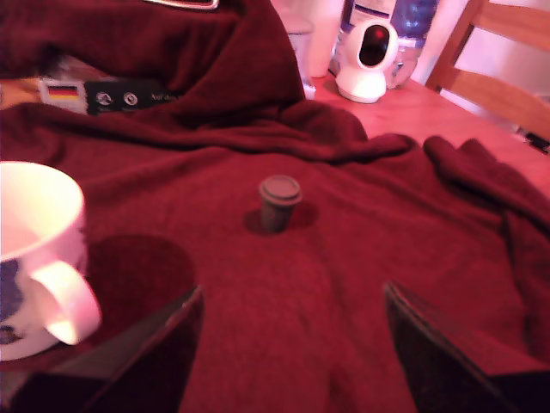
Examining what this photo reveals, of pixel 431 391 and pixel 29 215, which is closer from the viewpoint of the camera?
pixel 431 391

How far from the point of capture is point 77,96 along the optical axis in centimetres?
39.9

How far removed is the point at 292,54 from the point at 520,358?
392 millimetres

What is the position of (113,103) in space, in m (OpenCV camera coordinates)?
(-0.174, -0.113, 0.414)

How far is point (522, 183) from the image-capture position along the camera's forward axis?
1.371 ft

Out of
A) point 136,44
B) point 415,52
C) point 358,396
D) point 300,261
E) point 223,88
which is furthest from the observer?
point 415,52

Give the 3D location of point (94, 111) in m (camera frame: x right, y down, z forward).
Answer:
(-0.193, -0.104, 0.413)

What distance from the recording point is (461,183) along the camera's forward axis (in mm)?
416

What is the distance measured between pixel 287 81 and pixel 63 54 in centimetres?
22.2

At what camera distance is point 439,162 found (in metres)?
0.439

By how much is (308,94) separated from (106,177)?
10.00 inches

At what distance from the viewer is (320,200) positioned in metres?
0.374

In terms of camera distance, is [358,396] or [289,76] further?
[289,76]

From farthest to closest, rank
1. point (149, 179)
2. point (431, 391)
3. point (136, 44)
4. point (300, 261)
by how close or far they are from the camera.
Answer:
1. point (136, 44)
2. point (149, 179)
3. point (300, 261)
4. point (431, 391)

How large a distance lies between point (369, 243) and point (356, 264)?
1.32 inches

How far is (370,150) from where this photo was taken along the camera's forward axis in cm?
44.0

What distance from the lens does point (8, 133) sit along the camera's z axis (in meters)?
0.374

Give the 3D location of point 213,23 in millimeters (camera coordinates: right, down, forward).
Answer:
(-66, -192, 401)

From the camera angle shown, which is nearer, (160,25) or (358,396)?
(358,396)

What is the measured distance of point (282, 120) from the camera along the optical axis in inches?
17.83

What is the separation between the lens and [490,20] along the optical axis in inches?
28.47

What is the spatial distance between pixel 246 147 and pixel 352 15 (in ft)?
1.183

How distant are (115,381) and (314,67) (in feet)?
2.182
